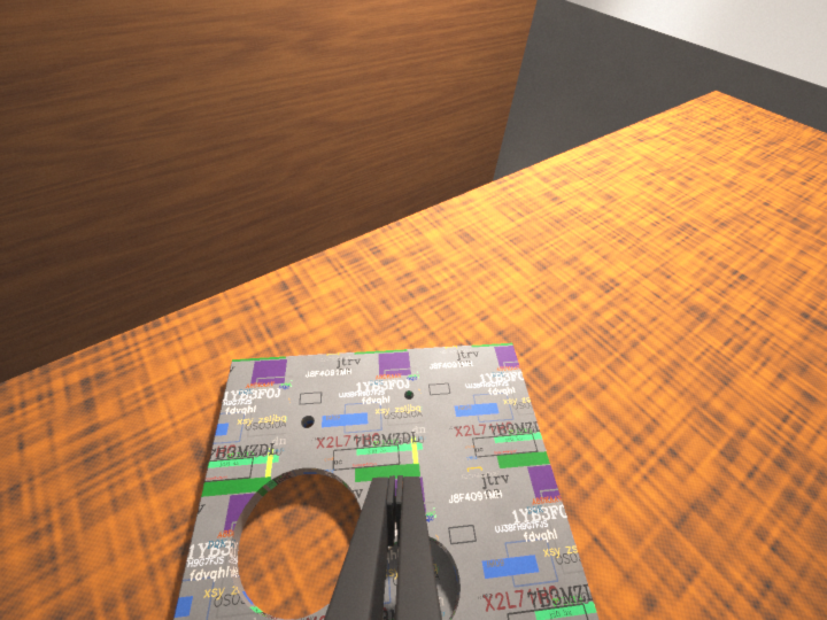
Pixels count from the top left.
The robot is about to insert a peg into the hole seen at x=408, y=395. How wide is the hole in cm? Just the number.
0.5

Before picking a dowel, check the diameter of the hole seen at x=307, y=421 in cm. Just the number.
0.7

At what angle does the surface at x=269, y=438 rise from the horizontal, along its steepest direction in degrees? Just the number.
0

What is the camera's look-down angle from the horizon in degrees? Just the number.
52

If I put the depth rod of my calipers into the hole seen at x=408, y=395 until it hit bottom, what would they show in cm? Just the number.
0.6

